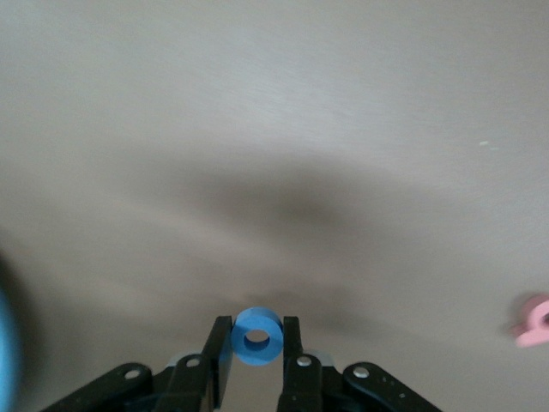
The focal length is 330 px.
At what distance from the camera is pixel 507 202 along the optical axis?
18.6 cm

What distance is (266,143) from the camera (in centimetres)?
18.5

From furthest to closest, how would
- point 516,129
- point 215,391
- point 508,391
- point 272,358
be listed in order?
point 508,391 > point 516,129 > point 272,358 > point 215,391

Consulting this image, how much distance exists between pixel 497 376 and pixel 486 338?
0.028m

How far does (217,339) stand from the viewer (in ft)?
0.451

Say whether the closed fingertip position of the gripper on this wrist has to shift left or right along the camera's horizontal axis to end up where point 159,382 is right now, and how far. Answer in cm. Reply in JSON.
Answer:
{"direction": "left", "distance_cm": 3.0}

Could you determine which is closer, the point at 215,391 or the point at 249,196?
the point at 215,391

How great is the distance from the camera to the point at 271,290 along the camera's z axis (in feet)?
0.664

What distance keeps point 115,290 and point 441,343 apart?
0.206 meters

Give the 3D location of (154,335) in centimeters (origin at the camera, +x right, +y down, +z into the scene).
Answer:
(-7.8, 8.0, 21.2)

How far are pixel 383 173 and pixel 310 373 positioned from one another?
117 mm

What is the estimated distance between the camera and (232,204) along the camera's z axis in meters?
0.193

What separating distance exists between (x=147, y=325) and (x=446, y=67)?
230mm

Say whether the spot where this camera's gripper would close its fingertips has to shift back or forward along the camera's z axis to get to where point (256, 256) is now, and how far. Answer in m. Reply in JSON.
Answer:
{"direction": "forward", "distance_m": 0.034}

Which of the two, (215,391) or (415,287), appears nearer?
(215,391)

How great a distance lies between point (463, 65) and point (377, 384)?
0.162 metres

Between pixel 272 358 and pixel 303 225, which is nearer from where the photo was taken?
pixel 272 358

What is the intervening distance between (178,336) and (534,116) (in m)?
0.242

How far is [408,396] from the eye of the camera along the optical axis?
0.097 meters

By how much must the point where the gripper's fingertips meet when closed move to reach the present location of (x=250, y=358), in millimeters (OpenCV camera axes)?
(-2, 7, -10)

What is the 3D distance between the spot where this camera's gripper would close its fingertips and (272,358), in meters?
0.014

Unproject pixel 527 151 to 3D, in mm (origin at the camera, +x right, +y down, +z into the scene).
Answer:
(137, -32, 180)

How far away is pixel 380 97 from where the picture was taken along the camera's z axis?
17.8cm

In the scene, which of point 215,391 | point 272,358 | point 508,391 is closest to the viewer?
point 215,391

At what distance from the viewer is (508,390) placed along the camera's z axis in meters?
0.209

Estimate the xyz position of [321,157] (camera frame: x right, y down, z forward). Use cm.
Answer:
(2.5, -2.9, 18.6)

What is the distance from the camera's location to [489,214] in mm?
188
